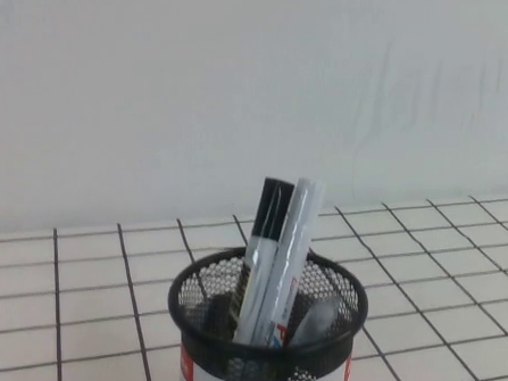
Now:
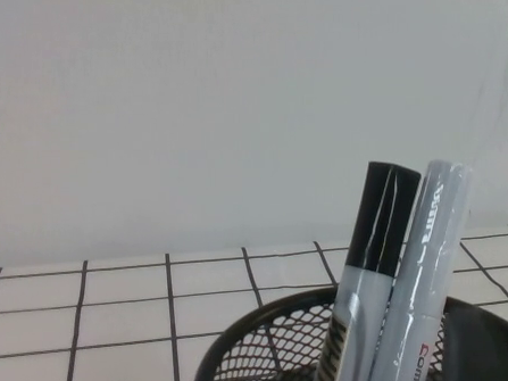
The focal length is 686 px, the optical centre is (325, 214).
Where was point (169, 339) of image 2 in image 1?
[127, 285]
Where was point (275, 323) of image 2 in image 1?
[210, 267]
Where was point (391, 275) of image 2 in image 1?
[277, 240]
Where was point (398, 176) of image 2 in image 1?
[281, 187]
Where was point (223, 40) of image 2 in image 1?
[164, 63]
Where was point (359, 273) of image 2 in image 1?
[259, 239]
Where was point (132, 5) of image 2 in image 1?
[95, 37]
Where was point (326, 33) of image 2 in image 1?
[243, 59]
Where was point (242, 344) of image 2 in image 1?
[192, 277]
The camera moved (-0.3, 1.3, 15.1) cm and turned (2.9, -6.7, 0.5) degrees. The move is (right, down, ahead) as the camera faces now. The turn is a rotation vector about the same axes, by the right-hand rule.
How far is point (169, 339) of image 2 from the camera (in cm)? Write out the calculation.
Match in image 1: (127, 285)
Lens distortion: small
Without the rotation = (127, 285) rotated by (-2.9, 6.7, -0.5) degrees = (211, 319)
Shift in x = 211 - 169 = 42 px
Pixels from centre = 211 - 325 = -114 px
Depth = (focal length * move right - pixels from centre * move ahead) / shift = (686 * (-0.3) - (-114) * 15.1) / 42 = (-205.8 - (-1721.4)) / 42 = 1515.6 / 42 = 36.1 cm
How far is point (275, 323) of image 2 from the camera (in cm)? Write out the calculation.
Match in image 1: (210, 267)
Lens distortion: small
Without the rotation = (210, 267) rotated by (-2.9, 6.7, -0.5) degrees = (291, 302)
Shift in y = 302 - 323 = -21 px
Pixels from centre = 302 - 214 = 88 px
Depth = (focal length * move down - pixels from centre * move ahead) / shift = (686 * 1.3 - 88 * 15.1) / (-21) = (891.8 - 1328.8) / (-21) = -437 / (-21) = 20.8 cm
